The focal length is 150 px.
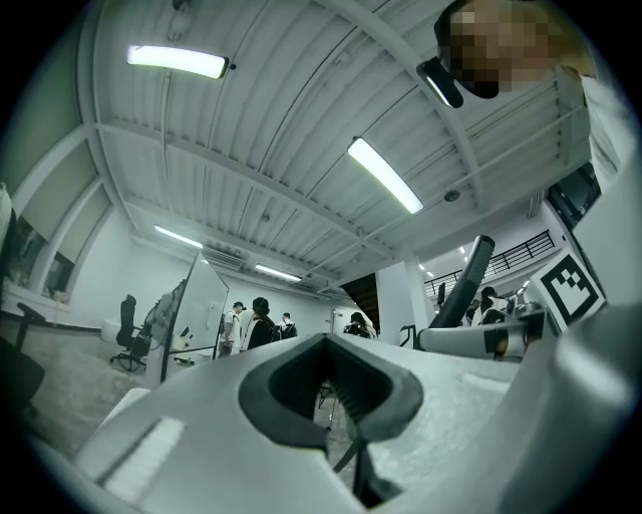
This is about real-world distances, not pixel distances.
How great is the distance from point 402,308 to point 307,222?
2522 mm

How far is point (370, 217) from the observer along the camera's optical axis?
2268mm

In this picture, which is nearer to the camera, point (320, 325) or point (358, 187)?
point (358, 187)

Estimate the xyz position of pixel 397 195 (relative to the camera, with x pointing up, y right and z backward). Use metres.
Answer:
(0.684, 0.821, -1.493)

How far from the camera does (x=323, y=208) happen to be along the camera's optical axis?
2110 millimetres

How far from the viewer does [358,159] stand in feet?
3.93

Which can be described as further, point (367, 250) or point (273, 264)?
point (273, 264)

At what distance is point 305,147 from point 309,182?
45.2cm

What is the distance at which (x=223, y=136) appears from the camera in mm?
1217

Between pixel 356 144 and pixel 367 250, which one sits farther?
pixel 367 250

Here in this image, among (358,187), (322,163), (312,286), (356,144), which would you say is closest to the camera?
(356,144)

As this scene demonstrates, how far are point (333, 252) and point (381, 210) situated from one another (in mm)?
1419

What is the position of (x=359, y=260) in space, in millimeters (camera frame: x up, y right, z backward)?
(-69, 863, -3483)

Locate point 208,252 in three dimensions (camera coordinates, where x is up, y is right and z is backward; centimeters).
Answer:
(11.8, -263.9, -300.6)

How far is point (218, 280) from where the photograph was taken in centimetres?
158.5

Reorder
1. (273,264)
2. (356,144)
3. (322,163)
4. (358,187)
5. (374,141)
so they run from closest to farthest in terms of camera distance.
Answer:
(356,144) < (374,141) < (322,163) < (358,187) < (273,264)

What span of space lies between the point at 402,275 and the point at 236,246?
11.575 feet

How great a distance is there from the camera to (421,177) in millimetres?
1563

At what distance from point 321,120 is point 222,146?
1153mm

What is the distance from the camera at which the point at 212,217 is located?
7.706 feet

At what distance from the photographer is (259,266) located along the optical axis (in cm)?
314.0

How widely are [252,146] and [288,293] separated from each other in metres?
3.76

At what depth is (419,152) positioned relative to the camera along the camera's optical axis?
1.30 meters
